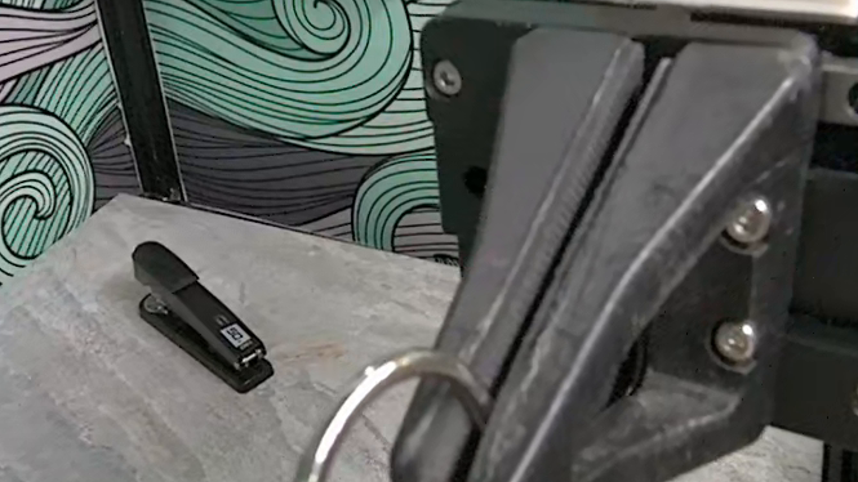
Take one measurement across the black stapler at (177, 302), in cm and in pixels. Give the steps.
Physical size ≈ 14.8 cm
Endpoints: (132, 257), (259, 384)
Size in the image = √((259 - 132)² + (384 - 257)²) = 180 px
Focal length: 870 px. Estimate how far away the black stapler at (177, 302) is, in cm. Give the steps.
Depth = focal length × physical size / size in the image = 870 × 14.8 / 180 = 71.5 cm
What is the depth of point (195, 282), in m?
0.694
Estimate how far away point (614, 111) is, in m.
0.130
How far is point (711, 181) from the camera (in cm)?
12.0
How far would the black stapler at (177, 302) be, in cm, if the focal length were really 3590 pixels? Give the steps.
Depth = focal length × physical size / size in the image = 3590 × 14.8 / 180 = 295.2 cm
